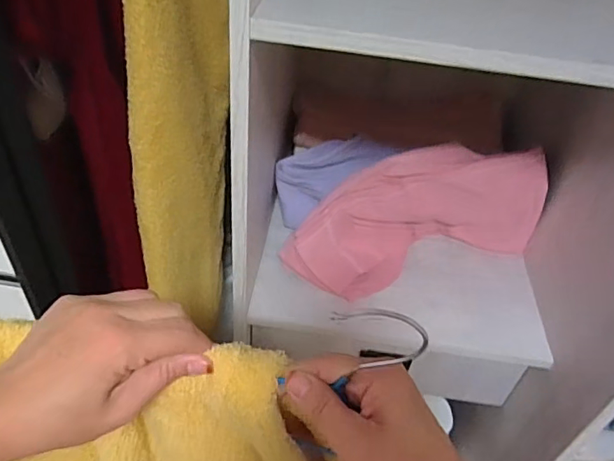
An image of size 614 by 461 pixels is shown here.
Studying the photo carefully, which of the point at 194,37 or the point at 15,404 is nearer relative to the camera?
the point at 15,404

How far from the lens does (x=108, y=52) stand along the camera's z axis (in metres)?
0.60

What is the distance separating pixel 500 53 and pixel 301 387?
0.74m

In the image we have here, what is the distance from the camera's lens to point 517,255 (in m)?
0.79

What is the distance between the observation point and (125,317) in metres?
0.28

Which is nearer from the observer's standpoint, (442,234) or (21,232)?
(21,232)

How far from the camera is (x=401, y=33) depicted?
884 mm

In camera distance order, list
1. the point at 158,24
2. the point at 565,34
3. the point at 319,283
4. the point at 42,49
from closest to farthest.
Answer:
the point at 158,24, the point at 42,49, the point at 319,283, the point at 565,34

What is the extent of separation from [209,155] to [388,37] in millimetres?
430

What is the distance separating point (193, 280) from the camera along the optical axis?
75.3 cm

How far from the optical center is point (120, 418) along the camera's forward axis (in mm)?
278

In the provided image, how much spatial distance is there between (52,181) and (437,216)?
521 millimetres

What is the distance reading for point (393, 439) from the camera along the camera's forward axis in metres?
0.27

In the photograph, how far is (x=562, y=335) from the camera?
0.64 meters

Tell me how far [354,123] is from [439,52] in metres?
0.20

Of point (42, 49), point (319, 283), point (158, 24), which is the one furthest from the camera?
point (319, 283)

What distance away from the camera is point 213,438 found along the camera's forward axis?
339 millimetres

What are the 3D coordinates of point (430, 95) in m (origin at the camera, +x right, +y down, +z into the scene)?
(0.227, -0.248, 0.925)

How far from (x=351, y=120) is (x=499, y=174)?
1.235 feet

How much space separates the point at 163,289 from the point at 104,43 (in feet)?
1.05

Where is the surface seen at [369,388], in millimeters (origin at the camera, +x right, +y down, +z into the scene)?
(35, 89, 286)

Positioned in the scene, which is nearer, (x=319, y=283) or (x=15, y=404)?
(x=15, y=404)

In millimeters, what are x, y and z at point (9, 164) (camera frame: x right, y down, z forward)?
(-265, -59, 450)
